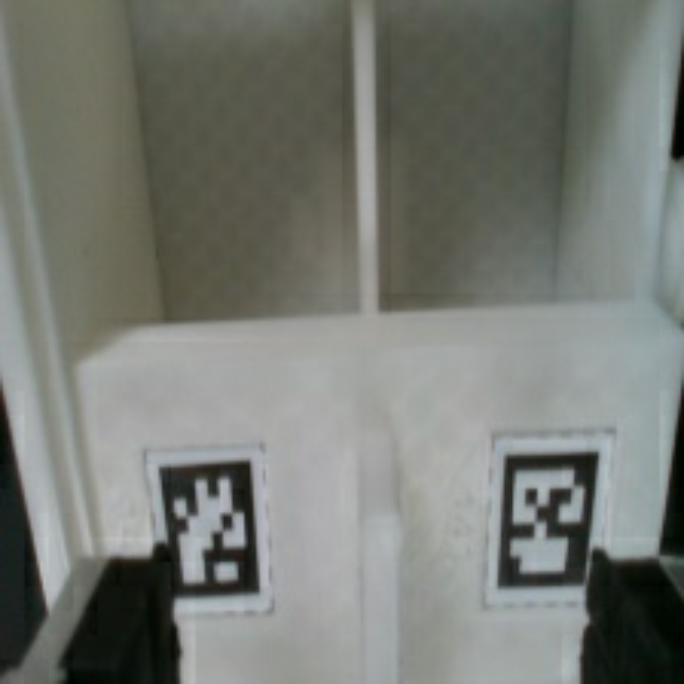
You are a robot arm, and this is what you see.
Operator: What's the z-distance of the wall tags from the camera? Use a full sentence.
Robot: Judging by eye, the wall tags are 102 millimetres from the camera.
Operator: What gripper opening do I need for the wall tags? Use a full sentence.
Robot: The wall tags are approximately 23 millimetres in width.
